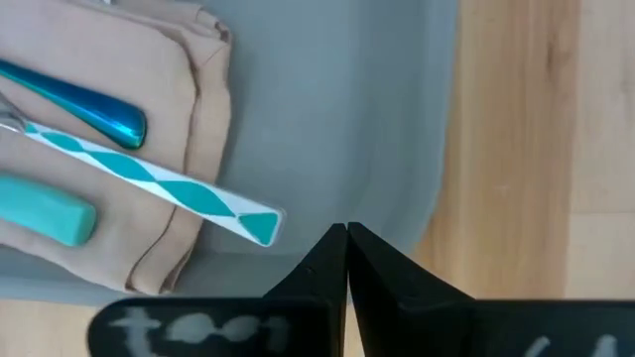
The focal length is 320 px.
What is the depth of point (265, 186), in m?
0.140
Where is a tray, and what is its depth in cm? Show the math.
Location: (340, 70)
Endpoints: (230, 138), (442, 160)
Apparent size = √((442 - 230)² + (160 - 138)²) = 213 px
True size ≈ 8.9 cm
Distance = focal length · true size / apparent size = 320 · 8.9 / 213 = 13.4 cm
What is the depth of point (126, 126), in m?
0.132
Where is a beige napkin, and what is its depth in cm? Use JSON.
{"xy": [140, 50], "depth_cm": 12.9}
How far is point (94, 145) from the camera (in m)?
0.131
